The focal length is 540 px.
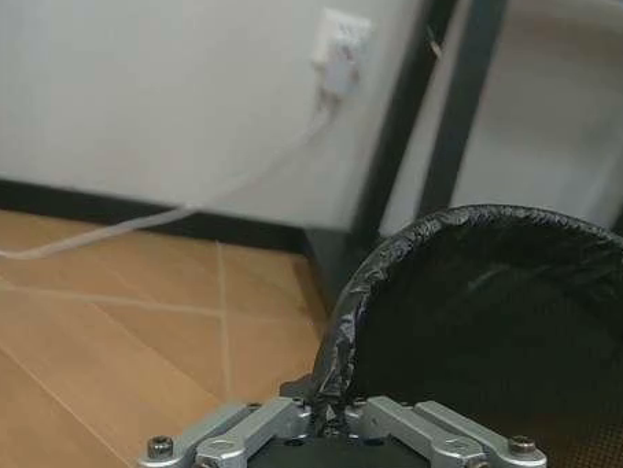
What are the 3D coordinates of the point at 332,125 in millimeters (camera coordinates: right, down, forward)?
(36, -188, 961)

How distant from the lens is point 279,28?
2.874 feet

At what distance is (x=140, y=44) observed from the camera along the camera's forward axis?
849mm

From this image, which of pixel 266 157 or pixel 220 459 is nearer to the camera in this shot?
pixel 220 459

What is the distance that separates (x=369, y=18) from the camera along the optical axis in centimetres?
89.6

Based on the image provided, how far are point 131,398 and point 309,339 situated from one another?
28.8 cm

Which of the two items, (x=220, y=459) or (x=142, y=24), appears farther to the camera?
(x=142, y=24)

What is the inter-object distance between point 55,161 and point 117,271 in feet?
0.736

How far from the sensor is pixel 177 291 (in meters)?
0.839

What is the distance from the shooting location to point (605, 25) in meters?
0.971

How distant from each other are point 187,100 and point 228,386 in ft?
1.570

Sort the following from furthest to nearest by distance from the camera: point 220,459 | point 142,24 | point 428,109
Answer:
point 428,109 → point 142,24 → point 220,459

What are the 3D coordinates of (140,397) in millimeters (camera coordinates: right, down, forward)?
(-201, 192, 620)

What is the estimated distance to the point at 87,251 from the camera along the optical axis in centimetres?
87.5

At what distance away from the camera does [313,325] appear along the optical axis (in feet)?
2.802

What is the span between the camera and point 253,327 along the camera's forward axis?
806 mm

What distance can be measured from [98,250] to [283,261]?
1.078 feet

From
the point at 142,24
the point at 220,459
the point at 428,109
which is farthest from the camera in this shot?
the point at 428,109

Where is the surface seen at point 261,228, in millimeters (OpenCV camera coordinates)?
(-94, -9, 1014)

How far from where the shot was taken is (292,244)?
1040 millimetres

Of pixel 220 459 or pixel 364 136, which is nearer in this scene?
pixel 220 459

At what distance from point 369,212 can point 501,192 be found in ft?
1.094

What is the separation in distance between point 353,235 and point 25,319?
0.516 metres
